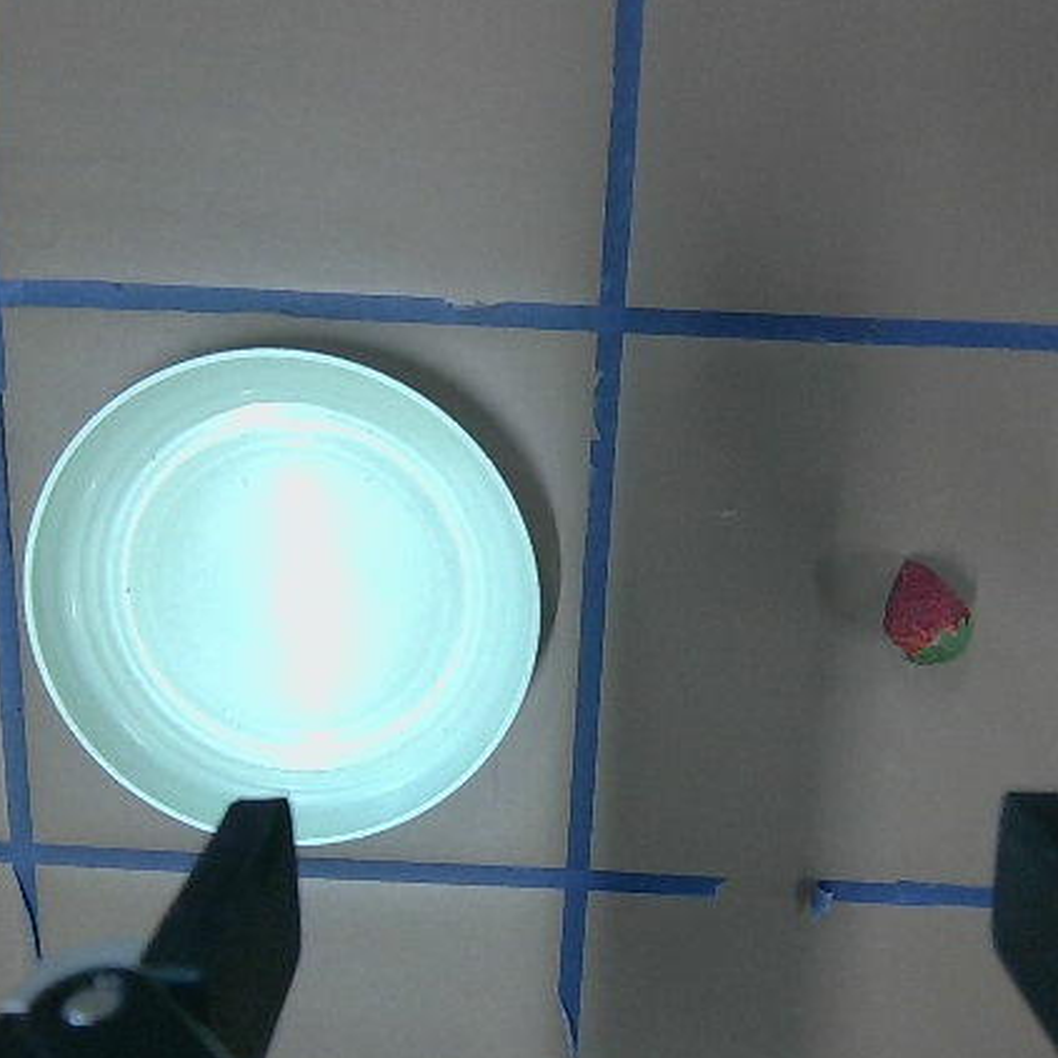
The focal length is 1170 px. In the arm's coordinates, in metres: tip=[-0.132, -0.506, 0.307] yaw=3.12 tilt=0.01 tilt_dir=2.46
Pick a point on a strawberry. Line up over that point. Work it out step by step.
Strawberry: pixel (926, 616)
Going straight down, the gripper lands at: (602, 477)
Error right in the image ~ 0.122 m
Error up in the image ~ -0.051 m
Image right, in the arm's axes = (cos(yaw), sin(yaw)) = (cos(3.12), sin(3.12)) = (-1.000, 0.022)
Image up, in the arm's axes = (-sin(yaw), cos(yaw)) = (-0.022, -1.000)
Move = error right * image right + error up * image up = 0.122 * (-1.000, 0.022) + (-0.051) * (-0.022, -1.000) = (-0.121, 0.054) m
Goal = tip + move = (-0.132, -0.506) + (-0.121, 0.054) = (-0.253, -0.452) m
Length of the move = sqrt((-0.121)**2 + 0.054**2) = 0.133 m
Lined up already (within 0.02 m)? 0.133 >= 0.02, so no
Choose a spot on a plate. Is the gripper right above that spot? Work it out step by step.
Plate: pixel (281, 586)
Going straight down, the gripper lands at: (602, 477)
Error right in the image ~ -0.128 m
Error up in the image ~ -0.041 m
Image right, in the arm's axes = (cos(yaw), sin(yaw)) = (cos(3.12), sin(3.12)) = (-1.000, 0.022)
Image up, in the arm's axes = (-sin(yaw), cos(yaw)) = (-0.022, -1.000)
Move = error right * image right + error up * image up = -0.128 * (-1.000, 0.022) + (-0.041) * (-0.022, -1.000) = (0.129, 0.038) m
Goal = tip + move = (-0.132, -0.506) + (0.129, 0.038) = (-0.003, -0.468) m
Length of the move = sqrt(0.129**2 + 0.038**2) = 0.134 m
Lined up (within 0.02 m)? 0.134 >= 0.02, so no
